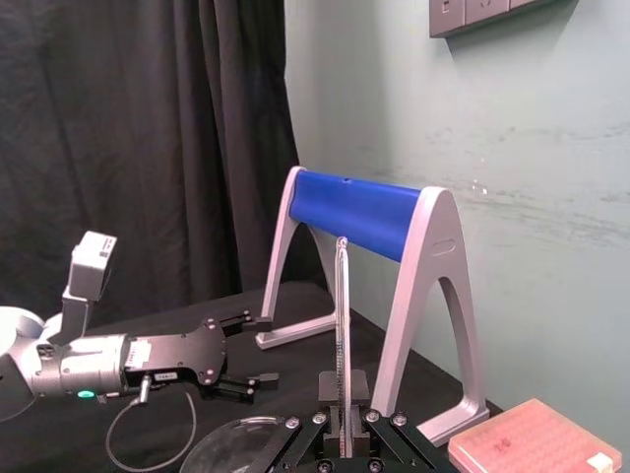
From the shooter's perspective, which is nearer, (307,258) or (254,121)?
(254,121)

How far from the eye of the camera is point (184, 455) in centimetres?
41.1

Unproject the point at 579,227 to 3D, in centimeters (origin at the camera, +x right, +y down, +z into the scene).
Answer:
(40.0, -2.4, 59.1)

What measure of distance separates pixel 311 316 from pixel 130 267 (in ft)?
2.494

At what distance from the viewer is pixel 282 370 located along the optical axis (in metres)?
0.553

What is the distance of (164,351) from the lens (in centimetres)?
38.8

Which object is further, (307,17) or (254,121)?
(307,17)

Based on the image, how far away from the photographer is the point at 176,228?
3.731 ft

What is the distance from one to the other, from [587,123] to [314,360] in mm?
524

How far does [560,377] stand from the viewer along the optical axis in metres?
0.662

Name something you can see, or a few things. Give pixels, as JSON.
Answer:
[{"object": "thermometer", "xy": [341, 324]}]

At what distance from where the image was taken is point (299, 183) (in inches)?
21.72

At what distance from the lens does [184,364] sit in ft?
1.243

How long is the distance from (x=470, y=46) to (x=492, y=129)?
16.0cm

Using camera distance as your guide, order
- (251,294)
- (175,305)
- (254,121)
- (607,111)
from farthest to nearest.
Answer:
(175,305), (254,121), (251,294), (607,111)

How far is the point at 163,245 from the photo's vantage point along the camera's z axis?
45.71 inches

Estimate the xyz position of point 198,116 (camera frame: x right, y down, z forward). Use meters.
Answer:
(-0.317, -0.331, 1.015)

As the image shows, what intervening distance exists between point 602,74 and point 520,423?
47.7cm
